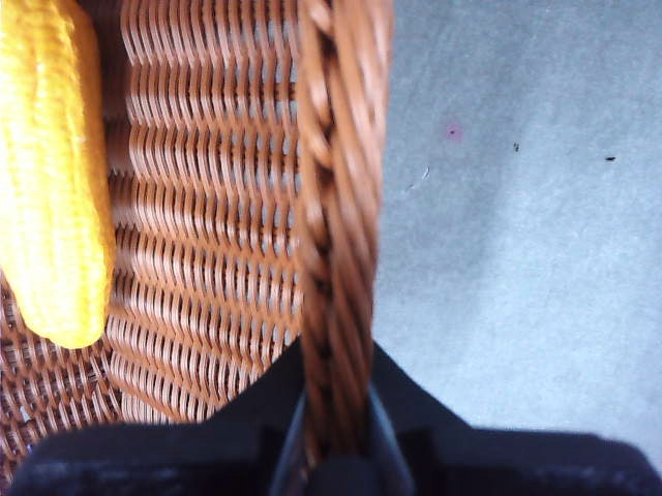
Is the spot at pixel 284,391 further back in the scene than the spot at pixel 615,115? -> no
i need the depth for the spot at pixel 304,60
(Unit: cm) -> Somewhere near 8.2 cm.
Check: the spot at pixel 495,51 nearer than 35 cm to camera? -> yes
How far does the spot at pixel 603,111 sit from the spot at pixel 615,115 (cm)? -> Just about 0.7 cm.
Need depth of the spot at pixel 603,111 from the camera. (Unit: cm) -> Approximately 26.5 cm.
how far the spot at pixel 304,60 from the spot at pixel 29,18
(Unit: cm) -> ~15.0 cm
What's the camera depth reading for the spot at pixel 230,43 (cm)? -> Its depth is about 16.9 cm.
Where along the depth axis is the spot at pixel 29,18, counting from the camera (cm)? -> I'd estimate 17.2 cm.
